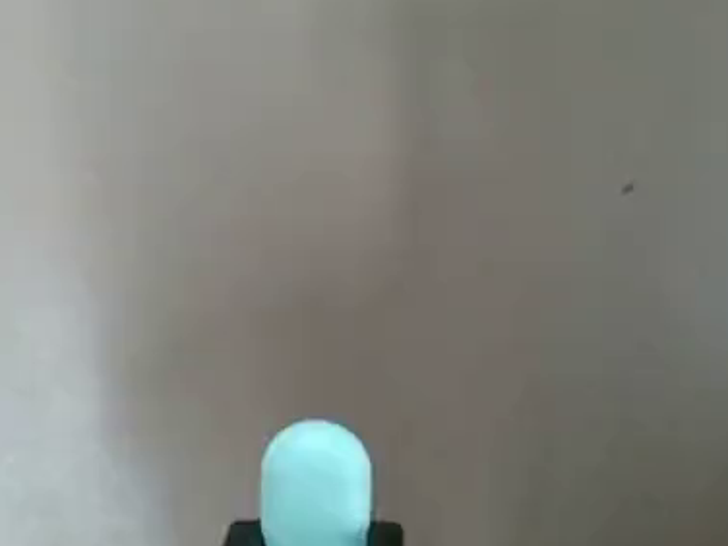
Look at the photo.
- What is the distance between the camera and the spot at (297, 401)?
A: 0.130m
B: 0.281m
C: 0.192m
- B
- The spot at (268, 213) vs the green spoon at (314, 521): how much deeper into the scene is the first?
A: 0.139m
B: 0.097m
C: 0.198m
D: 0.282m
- A
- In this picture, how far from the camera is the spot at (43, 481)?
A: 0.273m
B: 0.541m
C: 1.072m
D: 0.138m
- A
